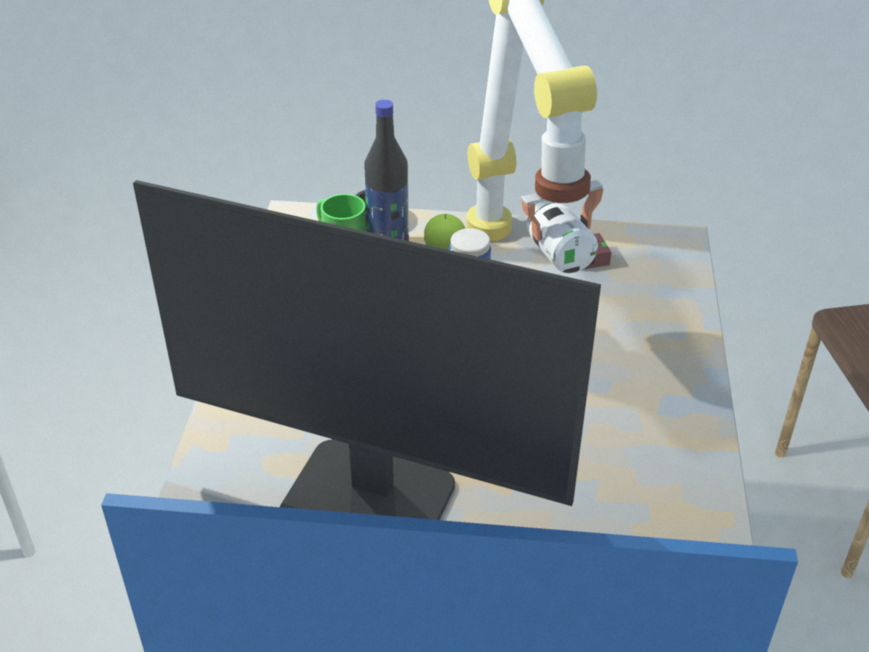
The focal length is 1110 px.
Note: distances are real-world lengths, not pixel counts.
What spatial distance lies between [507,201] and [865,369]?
1561 mm

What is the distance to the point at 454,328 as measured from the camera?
1.323 meters

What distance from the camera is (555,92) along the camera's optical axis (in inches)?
61.67

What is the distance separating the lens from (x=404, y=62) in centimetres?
446.7

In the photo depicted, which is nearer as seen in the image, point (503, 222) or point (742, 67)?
point (503, 222)

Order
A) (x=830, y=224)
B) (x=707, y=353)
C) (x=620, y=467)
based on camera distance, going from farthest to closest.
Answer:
1. (x=830, y=224)
2. (x=707, y=353)
3. (x=620, y=467)

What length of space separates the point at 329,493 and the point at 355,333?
31.2cm

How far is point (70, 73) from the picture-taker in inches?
172.86

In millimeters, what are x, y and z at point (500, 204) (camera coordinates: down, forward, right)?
(-223, 2048, 122)

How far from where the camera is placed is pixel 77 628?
244.9 centimetres

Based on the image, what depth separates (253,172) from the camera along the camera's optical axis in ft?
12.625

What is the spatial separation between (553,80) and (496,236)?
529 millimetres

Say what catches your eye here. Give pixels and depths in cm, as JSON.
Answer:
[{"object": "jar", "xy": [563, 237], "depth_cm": 168.4}]

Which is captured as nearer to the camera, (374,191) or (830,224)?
(374,191)

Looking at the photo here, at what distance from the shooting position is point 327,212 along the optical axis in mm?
2018

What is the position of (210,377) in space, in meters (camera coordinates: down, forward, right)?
(0.071, 1.546, -0.312)

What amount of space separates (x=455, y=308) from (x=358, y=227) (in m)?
0.713

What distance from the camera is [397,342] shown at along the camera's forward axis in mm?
1372
